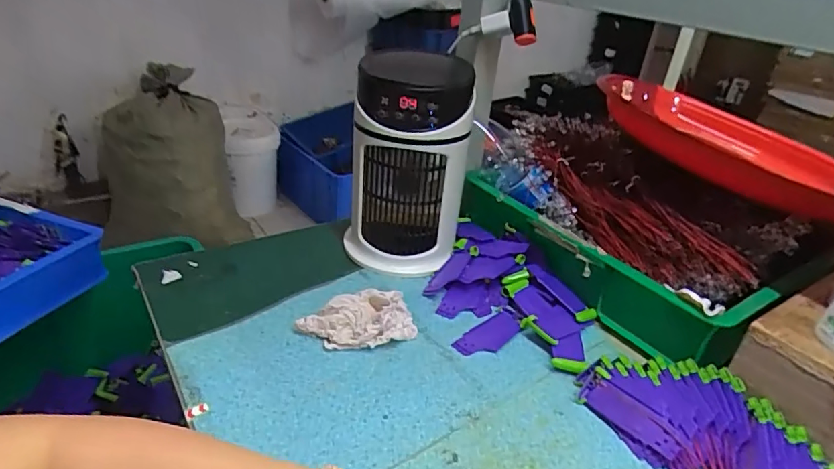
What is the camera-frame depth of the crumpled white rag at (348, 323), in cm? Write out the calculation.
Edge pixels: (294, 329), (407, 307)
Physical size across the line of sight ≈ 11.5 cm
Size in pixels = √((407 - 294)² + (329 - 307)²) = 115 px
Focal length ≈ 510 px
Depth = focal length × physical size / size in pixels = 510 × 11.5 / 115 = 51.0 cm
